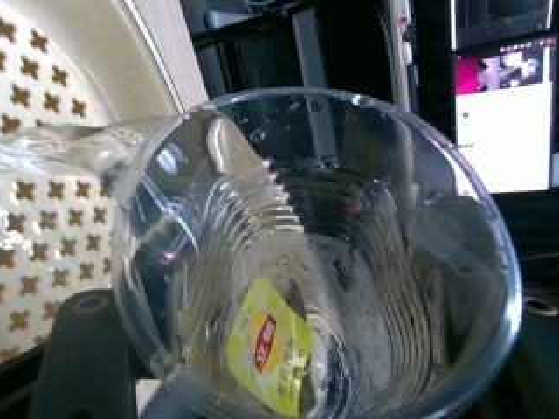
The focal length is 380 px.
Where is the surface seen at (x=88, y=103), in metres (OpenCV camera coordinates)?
(-0.075, -0.042, 0.144)

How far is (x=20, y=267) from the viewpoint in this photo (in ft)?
0.386

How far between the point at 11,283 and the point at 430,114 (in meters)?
1.765

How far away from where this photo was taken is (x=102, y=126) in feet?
0.486

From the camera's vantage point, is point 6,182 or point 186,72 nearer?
point 6,182

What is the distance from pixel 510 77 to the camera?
4.988 ft

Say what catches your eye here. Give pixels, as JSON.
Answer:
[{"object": "yellow paper tag", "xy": [269, 355]}]

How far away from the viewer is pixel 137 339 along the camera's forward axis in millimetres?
63

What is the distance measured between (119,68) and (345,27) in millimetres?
799

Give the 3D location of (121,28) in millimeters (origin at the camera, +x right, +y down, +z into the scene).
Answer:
(-58, -66, 134)

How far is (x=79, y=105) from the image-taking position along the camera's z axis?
0.140 meters

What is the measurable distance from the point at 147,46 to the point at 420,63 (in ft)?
5.444

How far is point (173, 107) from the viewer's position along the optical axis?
0.155m

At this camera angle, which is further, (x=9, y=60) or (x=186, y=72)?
(x=186, y=72)

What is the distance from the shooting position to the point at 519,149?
1.630 meters

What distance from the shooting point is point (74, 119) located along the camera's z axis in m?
0.138

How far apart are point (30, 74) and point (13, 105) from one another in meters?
0.014

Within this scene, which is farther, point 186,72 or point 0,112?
point 186,72
